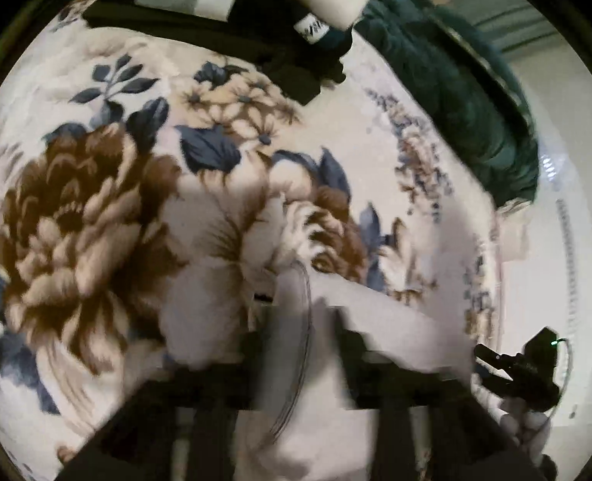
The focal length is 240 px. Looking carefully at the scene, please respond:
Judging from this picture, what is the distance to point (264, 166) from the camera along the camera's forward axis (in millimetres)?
178

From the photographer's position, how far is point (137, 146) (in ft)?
0.407

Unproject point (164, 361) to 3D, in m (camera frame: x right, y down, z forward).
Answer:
(-0.080, 0.073, 0.112)

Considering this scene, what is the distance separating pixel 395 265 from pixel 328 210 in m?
0.106

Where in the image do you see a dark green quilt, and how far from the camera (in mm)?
[471, 105], 304 mm

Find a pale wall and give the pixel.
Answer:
(559, 259)

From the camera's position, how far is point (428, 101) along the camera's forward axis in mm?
351

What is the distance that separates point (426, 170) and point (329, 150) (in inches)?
8.13

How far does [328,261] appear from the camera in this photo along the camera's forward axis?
198 millimetres

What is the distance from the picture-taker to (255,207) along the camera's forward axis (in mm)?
167

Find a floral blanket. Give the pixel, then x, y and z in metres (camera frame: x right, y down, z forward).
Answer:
[105, 205], at (-0.116, -0.023, 0.108)

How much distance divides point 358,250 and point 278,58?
0.200 m

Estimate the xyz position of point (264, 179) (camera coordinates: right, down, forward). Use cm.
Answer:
(-2.4, -4.7, 17.6)

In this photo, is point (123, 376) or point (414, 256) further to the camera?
point (414, 256)

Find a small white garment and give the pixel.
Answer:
(379, 320)

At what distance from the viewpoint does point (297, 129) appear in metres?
0.205

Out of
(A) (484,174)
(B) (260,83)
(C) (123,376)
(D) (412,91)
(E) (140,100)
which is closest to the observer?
(C) (123,376)

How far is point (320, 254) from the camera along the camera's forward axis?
0.194 metres

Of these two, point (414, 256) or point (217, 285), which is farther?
point (414, 256)

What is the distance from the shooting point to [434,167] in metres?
0.345

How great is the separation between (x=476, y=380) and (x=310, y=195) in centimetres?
34.0
